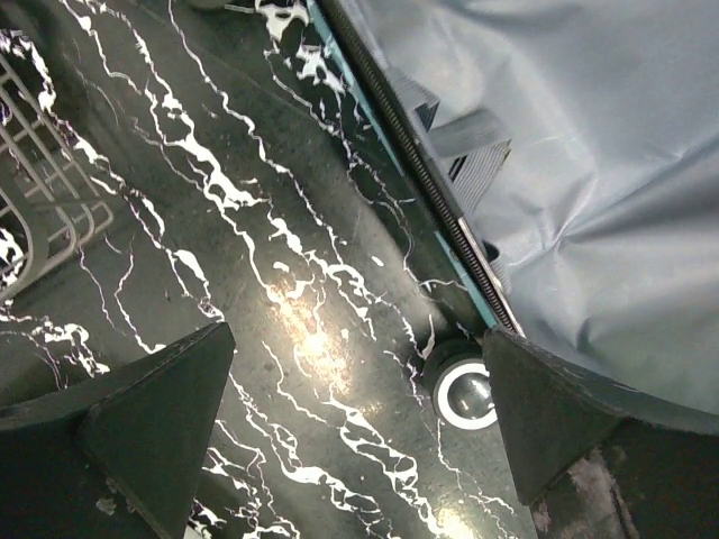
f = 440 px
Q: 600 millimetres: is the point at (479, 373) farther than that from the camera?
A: no
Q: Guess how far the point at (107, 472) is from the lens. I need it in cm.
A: 7.6 centimetres
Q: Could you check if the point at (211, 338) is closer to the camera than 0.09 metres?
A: no
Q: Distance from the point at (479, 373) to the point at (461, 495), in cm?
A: 13.9 centimetres
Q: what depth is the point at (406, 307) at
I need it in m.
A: 0.326 metres
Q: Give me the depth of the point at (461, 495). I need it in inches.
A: 14.1 inches
